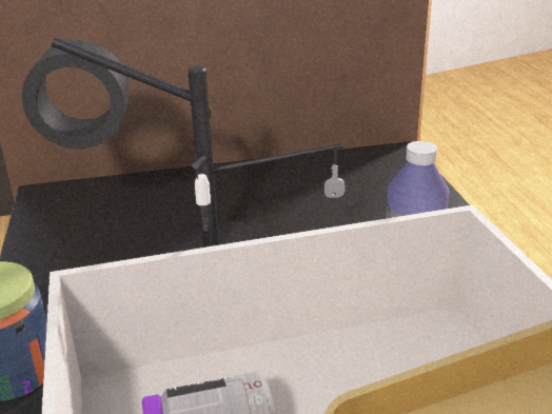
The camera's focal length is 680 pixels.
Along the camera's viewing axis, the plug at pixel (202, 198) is 59.7 cm out.
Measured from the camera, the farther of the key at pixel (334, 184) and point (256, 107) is point (256, 107).
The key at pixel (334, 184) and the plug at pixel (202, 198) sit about 20.6 cm from each other.
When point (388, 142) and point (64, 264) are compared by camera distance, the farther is point (388, 142).
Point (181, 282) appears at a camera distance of 61.2 cm.
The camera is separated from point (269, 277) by 63.4 cm.
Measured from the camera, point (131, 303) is 60.9 cm away.
